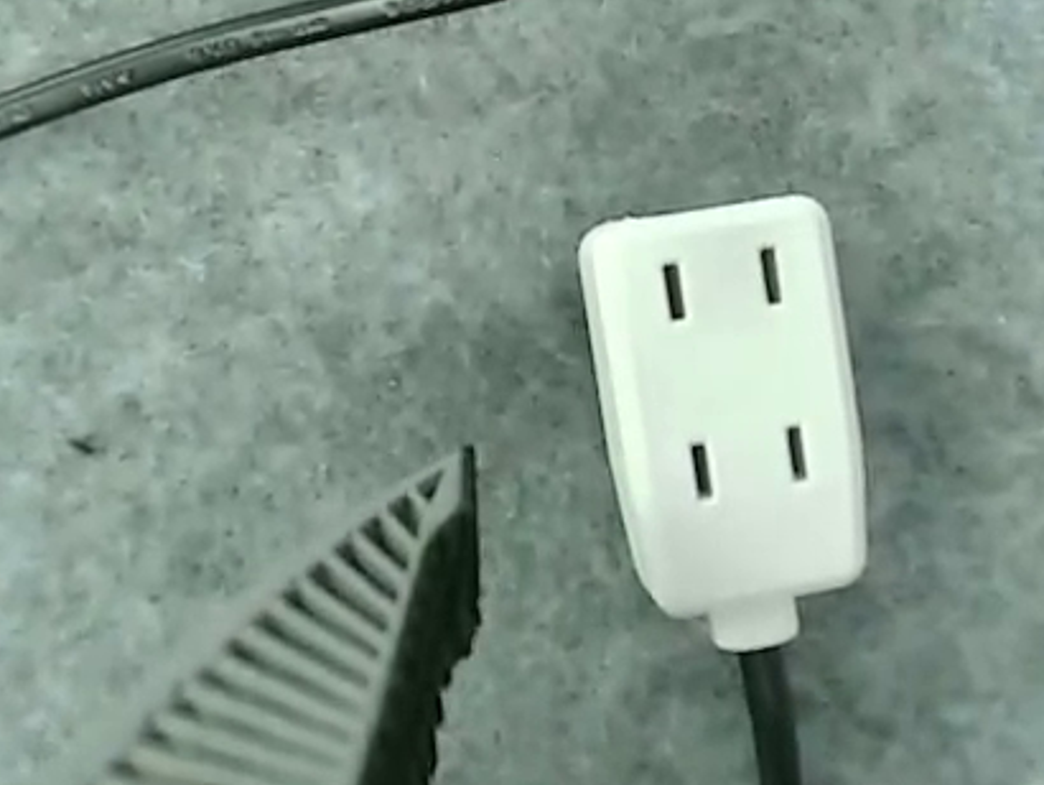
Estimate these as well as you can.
1. Any idea how wide the white plastic outlet block is? In centimeters, please. Just the number.
3.1
2. What is the longest measurement of the white plastic outlet block? In centimeters, please. Just the number.
5.6
